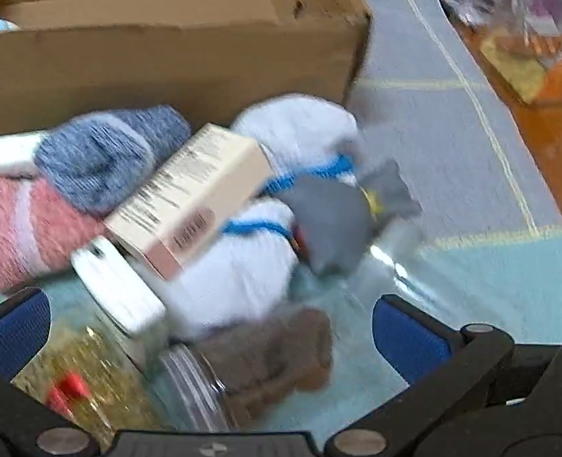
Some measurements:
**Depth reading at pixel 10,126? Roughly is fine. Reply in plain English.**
0.27 m or so.

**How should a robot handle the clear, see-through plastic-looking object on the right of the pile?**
Grip it gently, because it looks like thin plastic that could be crushed or slip.

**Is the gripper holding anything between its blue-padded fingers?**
No, the gripper's fingers are open and nothing is held between them.

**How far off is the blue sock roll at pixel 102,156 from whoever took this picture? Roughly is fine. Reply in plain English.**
0.23 m from the camera.

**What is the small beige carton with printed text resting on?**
It is resting on the soft, rolled-up fabric items in the pile.

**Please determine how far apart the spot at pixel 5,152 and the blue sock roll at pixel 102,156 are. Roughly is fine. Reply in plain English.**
I get 0.08 m.

